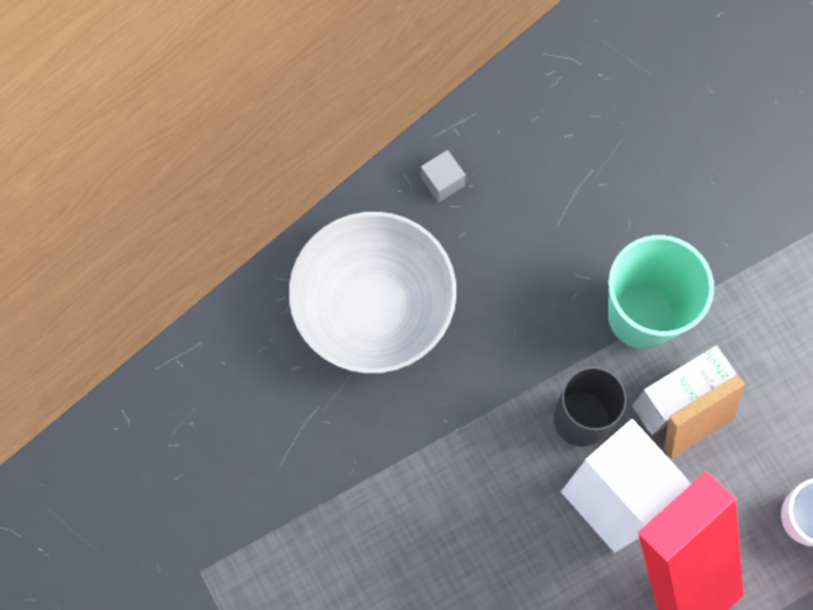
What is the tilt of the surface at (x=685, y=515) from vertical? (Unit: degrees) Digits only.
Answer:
69
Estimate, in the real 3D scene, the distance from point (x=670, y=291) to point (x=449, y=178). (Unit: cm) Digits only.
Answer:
21.8
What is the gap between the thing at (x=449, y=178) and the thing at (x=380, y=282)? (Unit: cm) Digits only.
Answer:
4.5
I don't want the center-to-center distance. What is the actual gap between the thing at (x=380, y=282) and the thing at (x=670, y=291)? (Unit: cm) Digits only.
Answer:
12.9
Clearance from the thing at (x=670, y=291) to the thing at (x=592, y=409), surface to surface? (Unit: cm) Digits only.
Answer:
4.1
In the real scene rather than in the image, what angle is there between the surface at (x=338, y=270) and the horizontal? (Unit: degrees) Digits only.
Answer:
35
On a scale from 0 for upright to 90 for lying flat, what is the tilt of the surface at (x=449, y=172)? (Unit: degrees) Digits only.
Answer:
90
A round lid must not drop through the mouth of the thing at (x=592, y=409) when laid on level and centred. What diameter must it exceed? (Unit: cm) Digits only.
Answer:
4.9
